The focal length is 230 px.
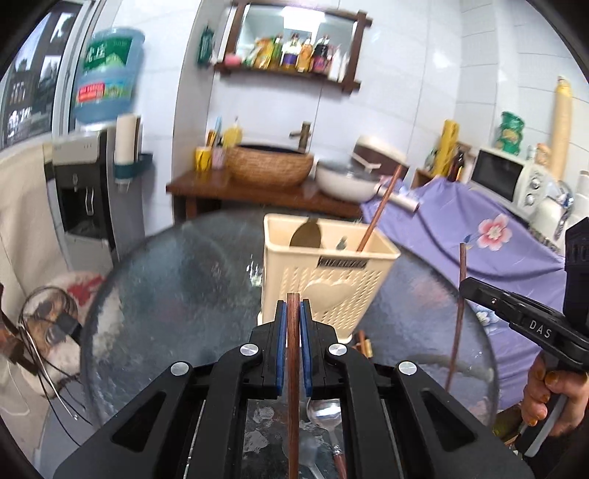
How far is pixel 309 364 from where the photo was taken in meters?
0.072

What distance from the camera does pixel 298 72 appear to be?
2.843 feet

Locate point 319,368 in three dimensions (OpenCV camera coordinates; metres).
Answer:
(0.009, 0.041, 0.069)

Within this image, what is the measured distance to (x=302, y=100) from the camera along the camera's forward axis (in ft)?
3.348

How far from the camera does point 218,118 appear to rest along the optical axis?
1026mm

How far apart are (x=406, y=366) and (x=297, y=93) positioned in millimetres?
1272

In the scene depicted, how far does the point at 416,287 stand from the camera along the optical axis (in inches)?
17.91

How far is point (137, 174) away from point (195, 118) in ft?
1.444

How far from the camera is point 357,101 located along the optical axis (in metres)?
1.024

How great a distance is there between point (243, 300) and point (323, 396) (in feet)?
0.979

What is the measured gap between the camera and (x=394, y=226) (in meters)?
0.833

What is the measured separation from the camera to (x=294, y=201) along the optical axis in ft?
2.718

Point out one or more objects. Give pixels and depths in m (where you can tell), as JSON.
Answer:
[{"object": "dark spatula blade", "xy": [305, 236], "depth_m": 0.262}, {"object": "cream perforated utensil holder", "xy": [324, 273], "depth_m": 0.220}, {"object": "brown wooden chopstick", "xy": [293, 369]}, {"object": "glass tabletop", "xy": [176, 280]}, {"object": "metal spoon", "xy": [325, 411], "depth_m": 0.191}]

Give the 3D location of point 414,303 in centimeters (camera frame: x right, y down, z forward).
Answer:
(24.4, 11.2, 40.5)

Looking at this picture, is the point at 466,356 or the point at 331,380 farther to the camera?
the point at 466,356

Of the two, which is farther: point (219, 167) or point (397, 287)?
point (219, 167)

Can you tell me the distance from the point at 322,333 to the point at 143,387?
24.3cm
